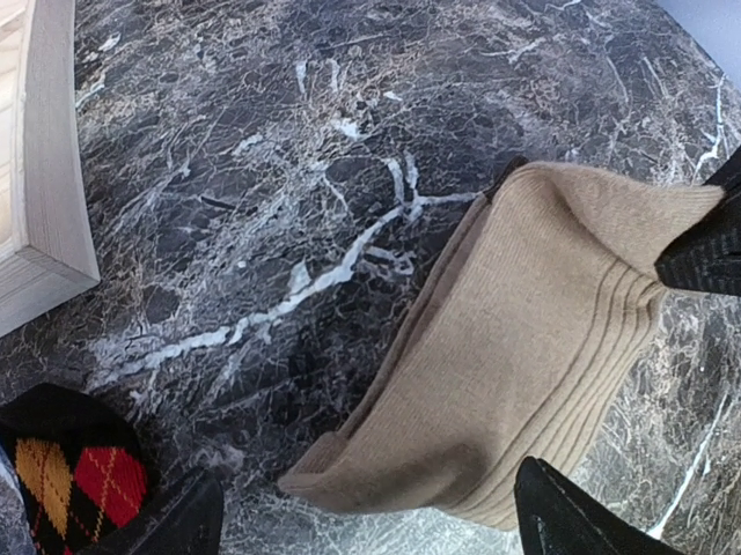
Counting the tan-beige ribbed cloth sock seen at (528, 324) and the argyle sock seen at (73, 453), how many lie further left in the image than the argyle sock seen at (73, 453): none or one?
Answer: none
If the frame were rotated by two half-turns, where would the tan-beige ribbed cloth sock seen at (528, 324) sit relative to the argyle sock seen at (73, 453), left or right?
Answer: right
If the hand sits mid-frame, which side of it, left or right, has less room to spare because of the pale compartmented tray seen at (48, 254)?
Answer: left
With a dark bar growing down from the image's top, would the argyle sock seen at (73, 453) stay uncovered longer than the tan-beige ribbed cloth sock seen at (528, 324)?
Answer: yes
